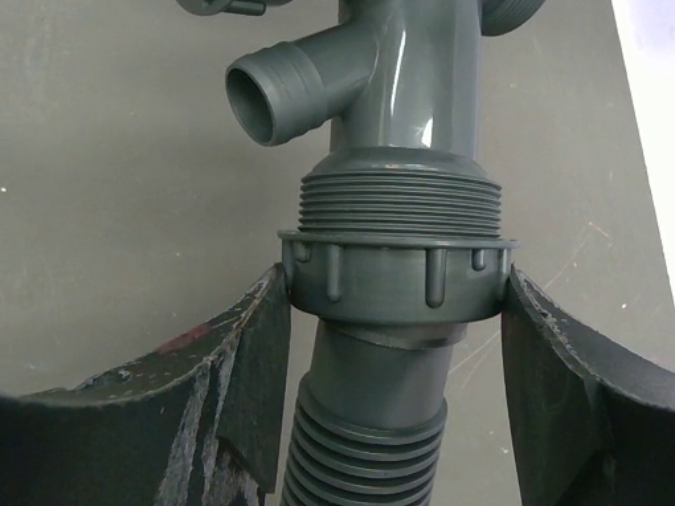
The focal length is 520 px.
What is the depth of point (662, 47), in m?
0.616
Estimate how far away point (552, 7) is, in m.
0.535
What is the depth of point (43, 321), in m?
0.207
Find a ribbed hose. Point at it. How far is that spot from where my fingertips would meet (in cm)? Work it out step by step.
Where the fingertips would meet: at (402, 281), depth ≈ 14.9 cm
Ribbed hose: at (352, 474), depth ≈ 13.1 cm
Ahead = object depth − fingertip depth = 13.1 − 14.9 = -1.8 cm
Right of the fingertips ≈ -1.2 cm
Down from the fingertips ≈ 4.7 cm
Straight-line distance = √(ahead² + right² + down²) = √((-1.8)² + (-1.2)² + 4.7²) = 5.2 cm
